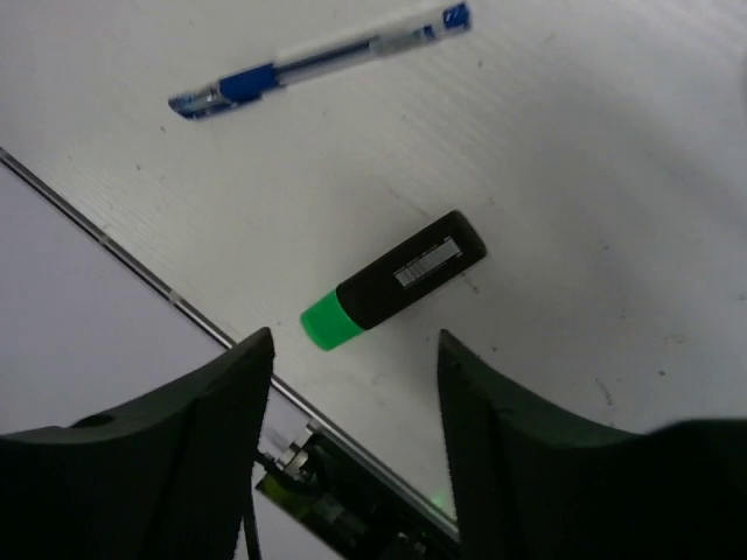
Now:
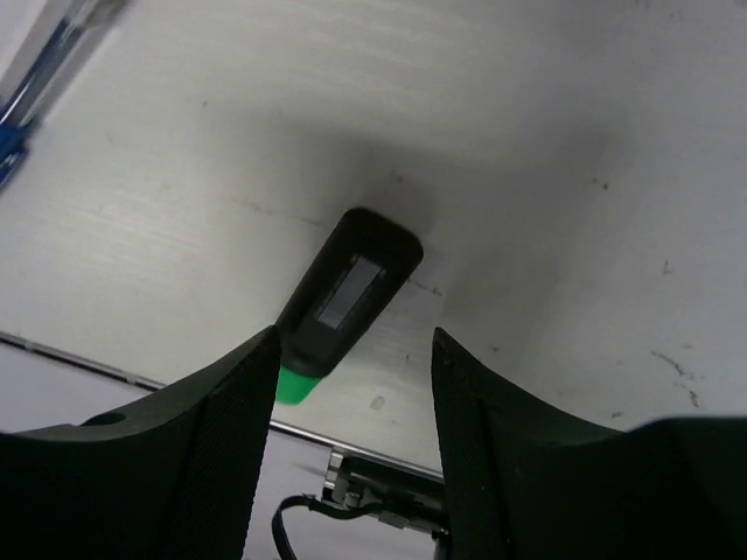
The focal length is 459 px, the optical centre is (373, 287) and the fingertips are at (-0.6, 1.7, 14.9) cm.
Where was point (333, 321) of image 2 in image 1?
[405, 280]
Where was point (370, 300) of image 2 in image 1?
[440, 272]
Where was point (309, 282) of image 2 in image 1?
[396, 252]
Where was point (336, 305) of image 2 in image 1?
[415, 268]
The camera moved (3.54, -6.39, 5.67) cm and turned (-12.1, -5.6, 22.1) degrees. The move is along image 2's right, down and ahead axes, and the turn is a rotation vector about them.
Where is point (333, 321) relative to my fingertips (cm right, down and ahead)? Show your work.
Same point in image 1: (405, 280)
Lens distortion: small
With the camera's turn undone = (405, 280) rotated by (12.1, 5.6, -22.1) degrees = (427, 162)
Parallax in y = 162 - 321 = -159 px
Pixels from centre = 162 - 287 = -125 px
Depth = (focal length × move down - pixels from centre × move ahead) / parallax = (459 × (-6.39) - (-125) × 5.67) / (-159) = (-2933.01 - (-708.75)) / (-159) = -2224.26 / (-159) = 14.0 cm
Right of the camera = (x - centre x) × depth / focal length = (333 - 373) × 14.0 / 459 = -1.2 cm
Down from the camera = (y - centre y) × depth / focal length = (321 - 287) × 14.0 / 459 = 1.0 cm
From the fingertips = (right, down, depth) - fingertips = (-1.2, 1.0, 14.0) - (-0.6, 1.7, 14.9) = (-0.6, -0.7, -0.9) cm
Is that point where the fingertips would close? maybe
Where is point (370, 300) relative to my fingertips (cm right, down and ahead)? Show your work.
Same point in image 1: (440, 272)
Lens distortion: small
With the camera's turn undone = (440, 272) rotated by (12.1, 5.6, -22.1) degrees = (458, 139)
Parallax in y = 139 - 300 = -161 px
Pixels from centre = 139 - 287 = -148 px
Depth = (focal length × move down - pixels from centre × move ahead) / parallax = (459 × (-6.39) - (-148) × 5.67) / (-161) = (-2933.01 - (-839.16)) / (-161) = -2093.85 / (-161) = 13.0 cm
Right of the camera = (x - centre x) × depth / focal length = (370 - 373) × 13.0 / 459 = -0.1 cm
Down from the camera = (y - centre y) × depth / focal length = (300 - 287) × 13.0 / 459 = 0.4 cm
From the fingertips = (right, down, depth) - fingertips = (-0.1, 0.4, 13.0) - (-0.6, 1.7, 14.9) = (0.5, -1.3, -1.9) cm
Is that point where the fingertips would close? no
